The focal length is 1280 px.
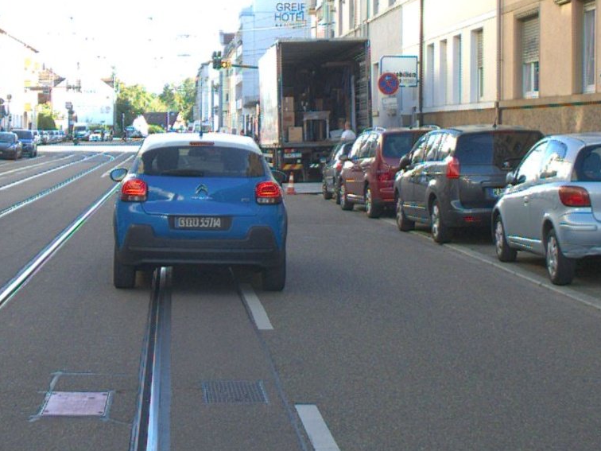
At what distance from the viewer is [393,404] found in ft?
24.3

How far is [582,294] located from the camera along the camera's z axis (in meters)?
12.6

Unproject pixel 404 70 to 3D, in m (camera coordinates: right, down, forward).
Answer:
(3.18, -4.56, 39.57)

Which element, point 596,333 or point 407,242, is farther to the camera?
point 407,242

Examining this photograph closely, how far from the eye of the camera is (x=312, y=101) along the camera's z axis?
144 feet

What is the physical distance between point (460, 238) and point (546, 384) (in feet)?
35.6

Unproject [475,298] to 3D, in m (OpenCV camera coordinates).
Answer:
(1.63, 0.64, 12.21)

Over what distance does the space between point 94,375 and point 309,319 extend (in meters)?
2.99

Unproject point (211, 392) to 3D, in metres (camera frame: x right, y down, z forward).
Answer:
(-0.52, 0.92, 7.56)

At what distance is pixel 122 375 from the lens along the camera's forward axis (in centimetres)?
815

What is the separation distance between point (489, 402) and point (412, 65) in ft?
107

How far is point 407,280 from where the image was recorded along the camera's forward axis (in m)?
13.7

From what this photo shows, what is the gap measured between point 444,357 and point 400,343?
639 mm

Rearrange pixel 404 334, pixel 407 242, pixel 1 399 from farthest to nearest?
pixel 407 242, pixel 404 334, pixel 1 399

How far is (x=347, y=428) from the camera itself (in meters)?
6.80

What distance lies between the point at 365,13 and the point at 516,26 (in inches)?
920

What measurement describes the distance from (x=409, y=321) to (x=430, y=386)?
2.72 meters

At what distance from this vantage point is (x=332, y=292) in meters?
12.4

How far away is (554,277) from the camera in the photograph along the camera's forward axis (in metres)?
13.8

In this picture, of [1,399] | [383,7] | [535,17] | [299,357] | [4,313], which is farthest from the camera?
[383,7]

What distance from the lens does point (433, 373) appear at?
8.40 meters

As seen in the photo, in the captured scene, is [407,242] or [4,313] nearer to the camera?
[4,313]

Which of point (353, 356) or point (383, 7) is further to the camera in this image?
point (383, 7)
